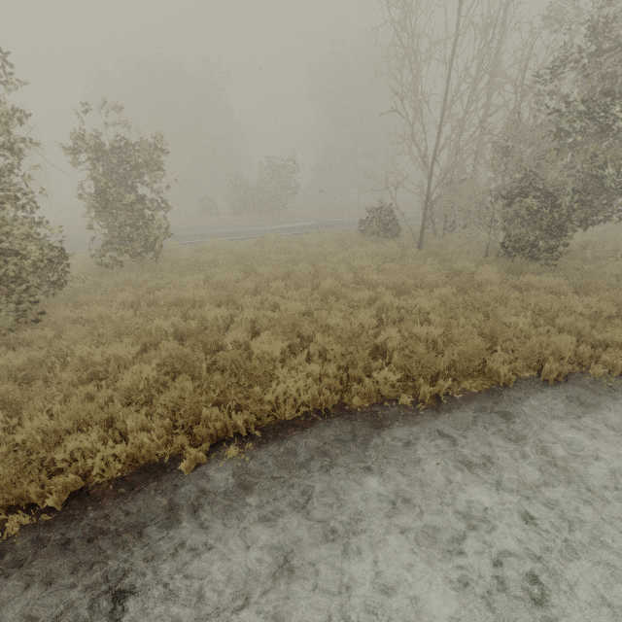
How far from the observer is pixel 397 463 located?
13.2 feet

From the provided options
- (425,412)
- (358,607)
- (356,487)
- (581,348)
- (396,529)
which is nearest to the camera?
(358,607)

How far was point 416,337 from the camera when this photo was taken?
21.1 ft

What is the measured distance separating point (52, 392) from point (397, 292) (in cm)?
841

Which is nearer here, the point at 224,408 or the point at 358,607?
the point at 358,607

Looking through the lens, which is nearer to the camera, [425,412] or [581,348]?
[425,412]

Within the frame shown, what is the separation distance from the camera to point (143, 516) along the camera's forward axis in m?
3.42

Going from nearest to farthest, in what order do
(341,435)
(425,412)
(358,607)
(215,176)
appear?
(358,607) → (341,435) → (425,412) → (215,176)

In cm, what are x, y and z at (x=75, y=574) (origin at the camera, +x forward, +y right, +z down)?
(296, -224, 251)

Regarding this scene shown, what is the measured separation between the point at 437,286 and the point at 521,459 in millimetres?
5795

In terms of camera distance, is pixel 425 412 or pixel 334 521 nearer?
pixel 334 521

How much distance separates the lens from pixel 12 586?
2.87 m

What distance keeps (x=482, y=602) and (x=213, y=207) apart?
33.5m

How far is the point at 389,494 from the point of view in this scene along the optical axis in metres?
3.68

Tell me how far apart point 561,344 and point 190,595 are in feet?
21.2

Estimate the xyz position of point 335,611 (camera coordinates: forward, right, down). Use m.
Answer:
(2.73, 0.22, 2.64)

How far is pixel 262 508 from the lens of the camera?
3.52 m

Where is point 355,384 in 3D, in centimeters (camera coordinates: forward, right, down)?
(514, 73, 121)

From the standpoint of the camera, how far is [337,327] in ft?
21.9

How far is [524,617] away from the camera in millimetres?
2693
